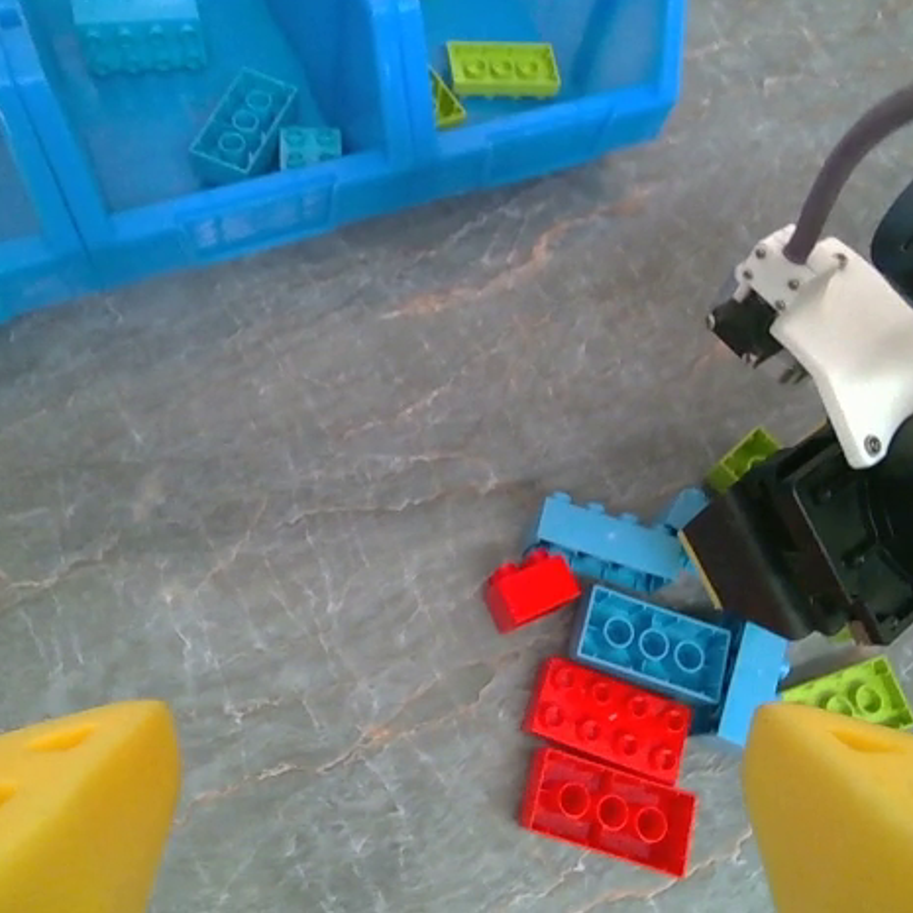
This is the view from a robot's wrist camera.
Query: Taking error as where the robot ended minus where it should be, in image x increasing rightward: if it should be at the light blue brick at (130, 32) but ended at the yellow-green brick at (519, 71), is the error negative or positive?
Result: positive
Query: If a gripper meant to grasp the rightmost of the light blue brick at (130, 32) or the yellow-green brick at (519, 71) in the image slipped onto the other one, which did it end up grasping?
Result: the light blue brick
